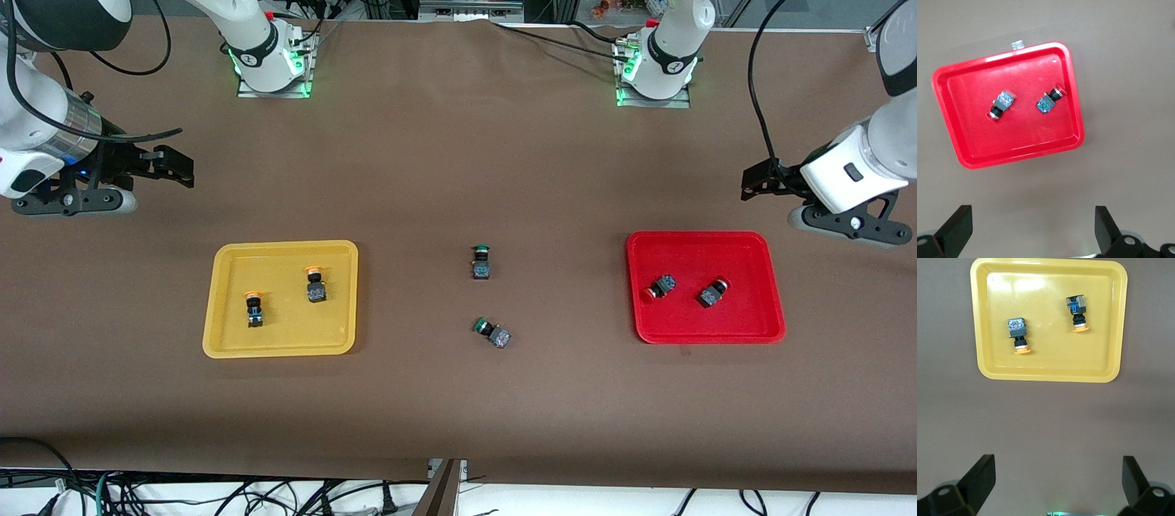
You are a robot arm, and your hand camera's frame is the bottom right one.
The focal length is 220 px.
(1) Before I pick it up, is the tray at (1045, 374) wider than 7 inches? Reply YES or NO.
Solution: YES
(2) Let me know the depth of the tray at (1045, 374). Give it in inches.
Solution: 20.6 inches
